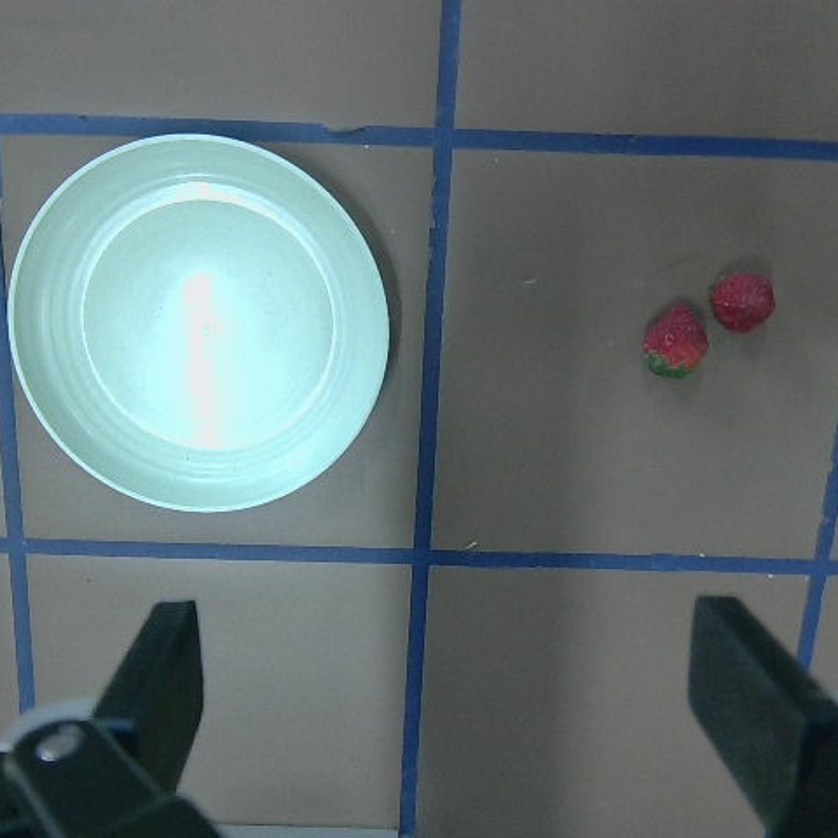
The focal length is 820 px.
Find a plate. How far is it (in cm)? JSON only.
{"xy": [199, 309], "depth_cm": 44.0}
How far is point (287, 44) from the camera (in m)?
0.416
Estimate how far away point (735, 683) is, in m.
0.125
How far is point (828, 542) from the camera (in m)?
0.481
